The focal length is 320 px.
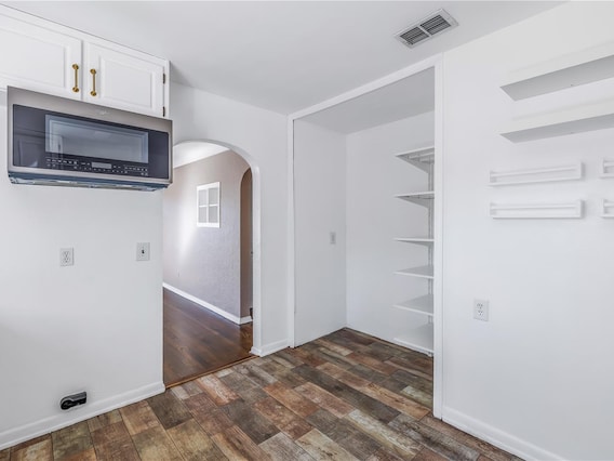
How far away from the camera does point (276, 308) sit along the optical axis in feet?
11.0

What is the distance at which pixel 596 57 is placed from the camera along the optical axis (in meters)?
1.32

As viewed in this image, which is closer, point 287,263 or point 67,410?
point 67,410

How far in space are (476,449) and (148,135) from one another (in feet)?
8.90

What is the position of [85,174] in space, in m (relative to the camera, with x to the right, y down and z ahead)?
(-1.18, -0.30, 1.77)

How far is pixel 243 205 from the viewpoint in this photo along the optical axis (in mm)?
4427

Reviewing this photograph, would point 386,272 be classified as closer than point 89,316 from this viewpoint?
No

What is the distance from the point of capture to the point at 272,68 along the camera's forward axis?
2360mm

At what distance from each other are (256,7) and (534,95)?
1.57 m

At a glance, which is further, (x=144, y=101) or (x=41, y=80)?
(x=144, y=101)

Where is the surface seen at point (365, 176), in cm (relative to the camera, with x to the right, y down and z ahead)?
(70, -63, 374)

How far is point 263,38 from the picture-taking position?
197 centimetres

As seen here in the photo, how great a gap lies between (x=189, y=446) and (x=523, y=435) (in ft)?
6.37

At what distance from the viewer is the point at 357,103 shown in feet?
9.51

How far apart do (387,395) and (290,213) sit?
1.91 meters

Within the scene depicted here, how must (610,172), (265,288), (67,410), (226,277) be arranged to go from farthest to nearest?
(226,277) → (265,288) → (67,410) → (610,172)

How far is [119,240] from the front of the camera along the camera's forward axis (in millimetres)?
2307

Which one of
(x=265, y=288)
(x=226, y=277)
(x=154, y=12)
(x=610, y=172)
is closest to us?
(x=610, y=172)

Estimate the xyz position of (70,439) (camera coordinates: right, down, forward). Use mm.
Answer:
(-1420, 1262, 1990)

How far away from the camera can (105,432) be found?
81.0 inches

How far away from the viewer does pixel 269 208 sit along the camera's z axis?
129 inches

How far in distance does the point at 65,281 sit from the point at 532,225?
9.32 ft

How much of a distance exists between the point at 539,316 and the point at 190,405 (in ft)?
7.72
